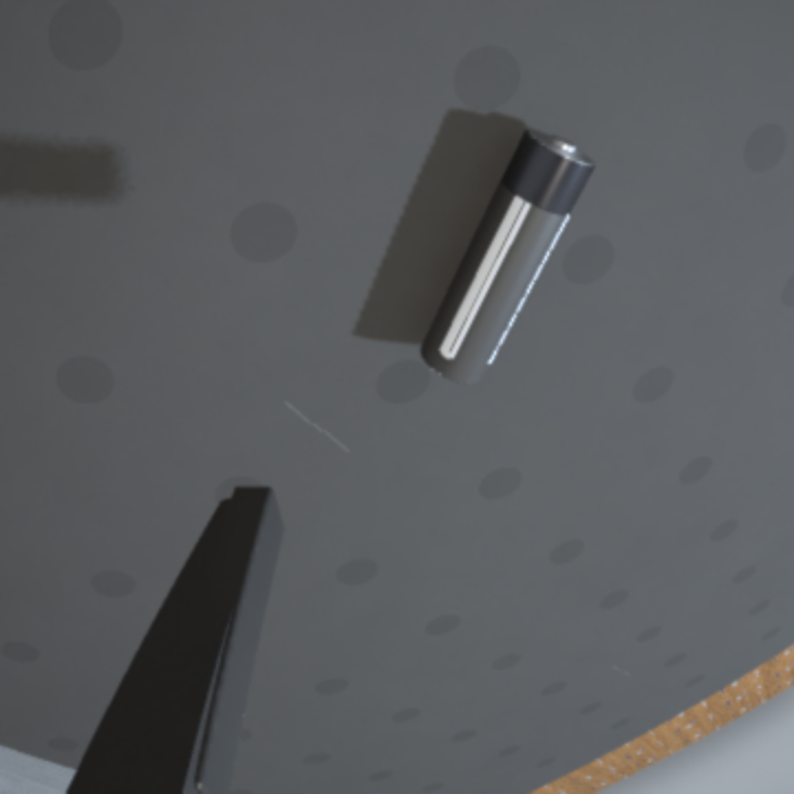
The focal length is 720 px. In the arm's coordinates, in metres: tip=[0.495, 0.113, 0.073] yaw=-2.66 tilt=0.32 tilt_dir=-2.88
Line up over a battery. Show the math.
Battery: at (506, 254)
Where the gripper would land: (427, 264)
Offset right in the image ≈ 0.011 m
Offset up in the image ≈ 0.008 m
Image right, in the arm's axes = (cos(yaw), sin(yaw)) = (cos(-2.66), sin(-2.66)) = (-0.886, -0.463)
Image up, in the arm's axes = (-sin(yaw), cos(yaw)) = (0.463, -0.886)
Move = offset right × image right + offset up × image up = 0.011 × (-0.886, -0.463) + 0.008 × (0.463, -0.886) = (-0.006, -0.012) m
Goal = tip + move = (0.495, 0.113) + (-0.006, -0.012) = (0.489, 0.101) m
Length of the move = √((-0.006)² + (-0.012)²) = 0.013 m
Lined up before the move (within 0.02 m)? 0.013 < 0.02, so yes
